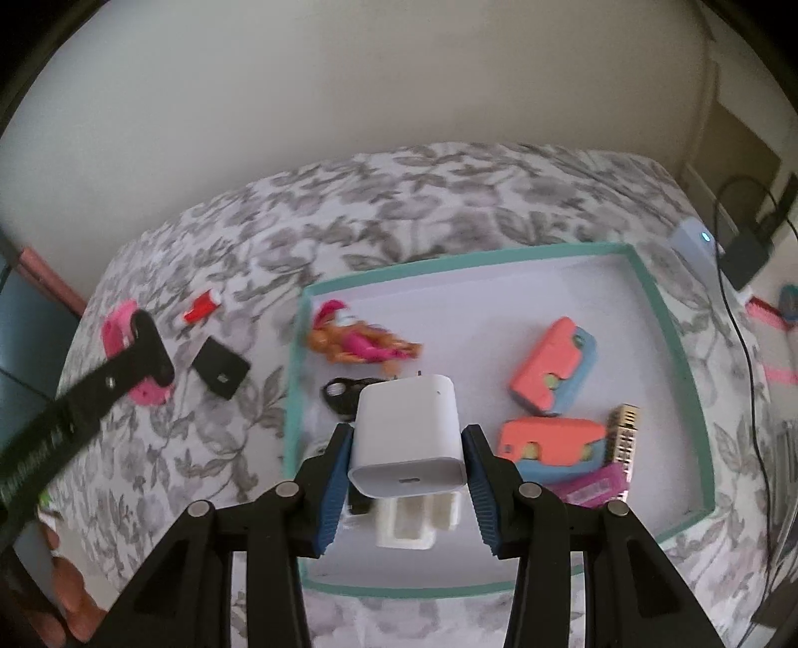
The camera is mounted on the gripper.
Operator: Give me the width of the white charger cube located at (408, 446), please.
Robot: Close to 3.7 centimetres.
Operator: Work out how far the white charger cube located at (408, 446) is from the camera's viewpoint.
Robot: It's roughly 9.8 centimetres from the lens.
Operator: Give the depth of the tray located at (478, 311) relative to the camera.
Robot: 23.2 centimetres.
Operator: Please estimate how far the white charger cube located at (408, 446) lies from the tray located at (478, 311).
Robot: Around 15.8 centimetres.
